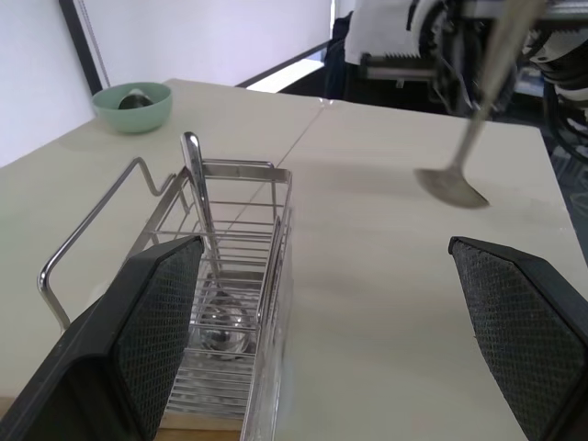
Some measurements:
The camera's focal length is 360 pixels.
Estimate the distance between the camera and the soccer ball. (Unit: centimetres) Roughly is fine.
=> I don't see any soccer ball in this image.
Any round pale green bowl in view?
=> Yes
